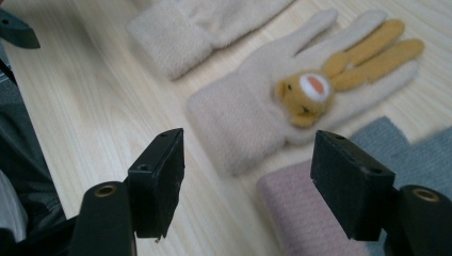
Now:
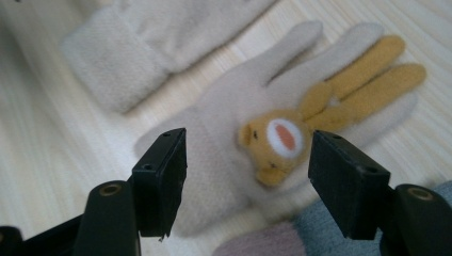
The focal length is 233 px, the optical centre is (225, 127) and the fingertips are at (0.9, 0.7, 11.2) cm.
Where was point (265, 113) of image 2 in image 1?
[295, 74]
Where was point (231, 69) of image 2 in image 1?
[264, 45]
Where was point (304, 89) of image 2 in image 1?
[326, 57]
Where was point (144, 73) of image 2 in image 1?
[195, 45]
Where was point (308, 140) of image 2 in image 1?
[333, 91]
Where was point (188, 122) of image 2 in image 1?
[231, 82]
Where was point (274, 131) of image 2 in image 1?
[306, 80]
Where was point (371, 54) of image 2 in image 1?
[378, 33]
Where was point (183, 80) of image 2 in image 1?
[224, 56]
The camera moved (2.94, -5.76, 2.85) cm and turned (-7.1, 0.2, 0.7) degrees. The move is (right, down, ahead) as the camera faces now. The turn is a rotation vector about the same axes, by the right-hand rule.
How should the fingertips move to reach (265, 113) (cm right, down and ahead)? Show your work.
In image 1: (295, 74)
Lens distortion: small
Corrected for the turn = (295, 74) rotated by (7.1, -0.2, -0.7) degrees = (296, 42)
Shift in y = 42 - 113 = -71 px
Pixels from centre = 42 - 127 = -85 px
Depth = (focal length * move down - pixels from centre * move ahead) / shift = (233 * (-5.76) - (-85) * 2.85) / (-71) = (-1342.08 - (-242.25)) / (-71) = -1099.83 / (-71) = 15.5 cm
Right of the camera = (x - centre x) * depth / focal length = (265 - 225) * 15.5 / 233 = 2.7 cm
Down from the camera = (y - centre y) * depth / focal length = (113 - 127) * 15.5 / 233 = -0.9 cm
Offset = (right, down, depth) - fingertips = (2.7, -0.9, 15.5) - (0.9, 0.7, 11.2) = (1.8, -1.6, 4.3) cm
Is that point where the fingertips would close? no
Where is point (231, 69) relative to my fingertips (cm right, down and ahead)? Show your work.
In image 1: (264, 45)
Lens distortion: small
Corrected for the turn = (264, 45) rotated by (7.1, -0.2, -0.7) degrees = (264, 10)
Shift in y = 10 - 69 = -59 px
Pixels from centre = 10 - 127 = -117 px
Depth = (focal length * move down - pixels from centre * move ahead) / shift = (233 * (-5.76) - (-117) * 2.85) / (-59) = (-1342.08 - (-333.45)) / (-59) = -1008.63 / (-59) = 17.1 cm
Right of the camera = (x - centre x) * depth / focal length = (231 - 225) * 17.1 / 233 = 0.4 cm
Down from the camera = (y - centre y) * depth / focal length = (69 - 127) * 17.1 / 233 = -4.3 cm
Offset = (right, down, depth) - fingertips = (0.4, -4.3, 17.1) - (0.9, 0.7, 11.2) = (-0.5, -5.0, 5.9) cm
Is that point where the fingertips would close? no
